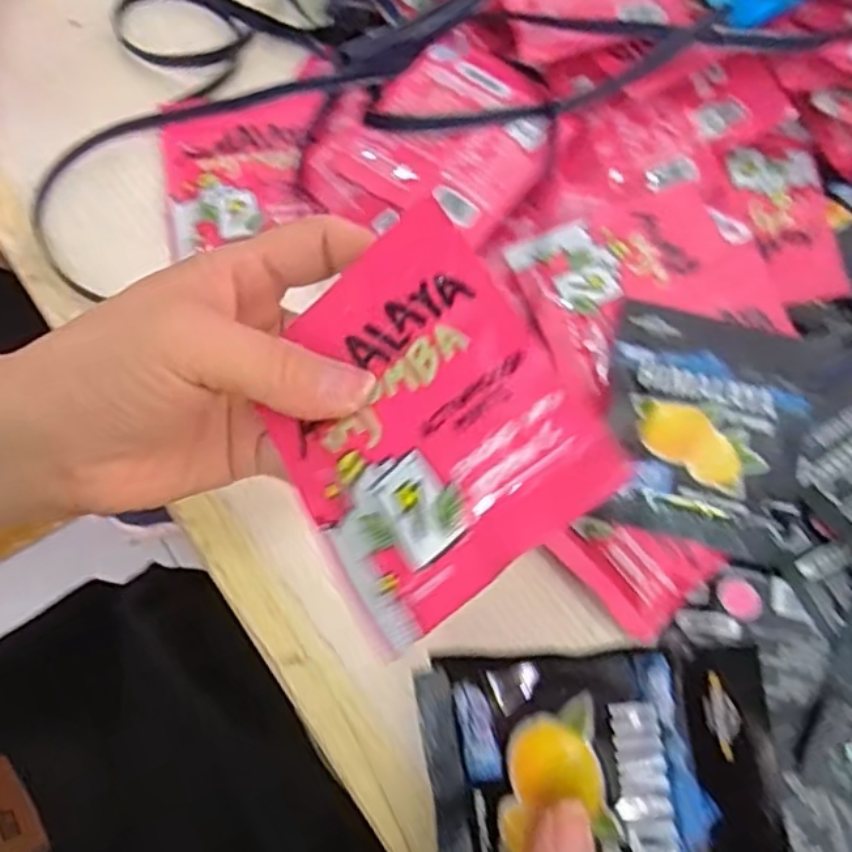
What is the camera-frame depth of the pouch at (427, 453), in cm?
22.4
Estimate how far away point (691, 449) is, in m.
0.33
